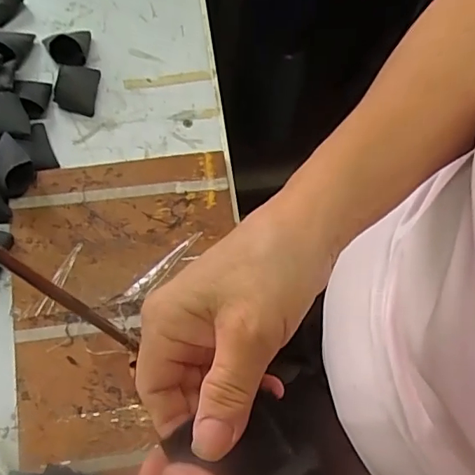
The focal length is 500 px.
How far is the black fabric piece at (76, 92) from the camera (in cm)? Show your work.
Opposite edges: (84, 66), (84, 117)
Physical span ≈ 4.3 cm
Apparent span = 117 - 66 = 51 px
Distance from the camera = focal length · physical span / apparent span = 500 · 4.3 / 51 = 42.2 cm
